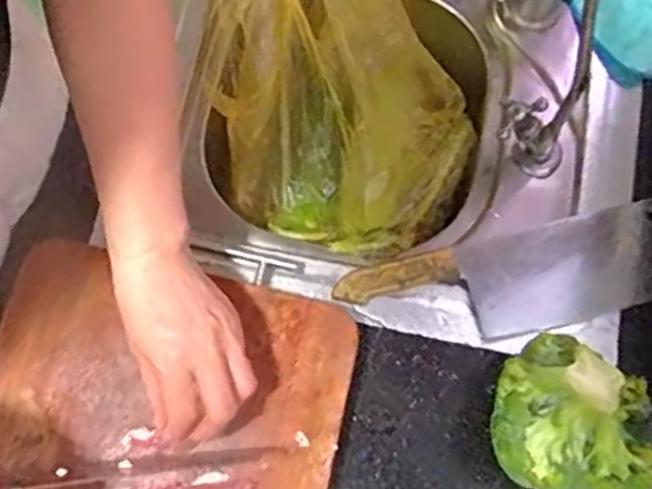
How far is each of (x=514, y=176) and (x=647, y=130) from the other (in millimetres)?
115

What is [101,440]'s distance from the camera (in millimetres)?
508

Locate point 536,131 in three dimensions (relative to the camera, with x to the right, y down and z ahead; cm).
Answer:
(17.1, -9.1, 58.5)

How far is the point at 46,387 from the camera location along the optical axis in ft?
1.69

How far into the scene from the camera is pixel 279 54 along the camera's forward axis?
0.62m

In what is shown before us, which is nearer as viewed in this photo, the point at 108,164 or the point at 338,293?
the point at 108,164

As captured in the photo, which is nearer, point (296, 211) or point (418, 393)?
point (418, 393)

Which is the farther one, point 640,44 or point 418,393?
point 640,44

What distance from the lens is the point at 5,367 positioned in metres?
0.52

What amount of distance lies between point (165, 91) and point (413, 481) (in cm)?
33.2

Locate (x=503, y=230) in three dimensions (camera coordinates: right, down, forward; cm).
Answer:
(14.7, -1.2, 59.9)

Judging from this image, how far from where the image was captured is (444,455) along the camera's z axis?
0.54 metres

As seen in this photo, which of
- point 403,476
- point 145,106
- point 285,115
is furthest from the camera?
point 285,115

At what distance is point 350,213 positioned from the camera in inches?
23.32

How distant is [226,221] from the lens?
61.3cm

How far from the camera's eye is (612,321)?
1.869ft

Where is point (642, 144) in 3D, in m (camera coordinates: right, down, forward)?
(0.266, -0.085, 0.611)

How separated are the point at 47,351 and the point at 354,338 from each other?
23.0cm

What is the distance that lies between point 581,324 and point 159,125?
1.169 ft

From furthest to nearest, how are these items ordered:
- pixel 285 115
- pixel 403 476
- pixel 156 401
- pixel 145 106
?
pixel 285 115, pixel 403 476, pixel 156 401, pixel 145 106

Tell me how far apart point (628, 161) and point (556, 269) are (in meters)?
0.12

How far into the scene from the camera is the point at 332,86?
1.994 feet

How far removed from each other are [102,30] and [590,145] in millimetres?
418
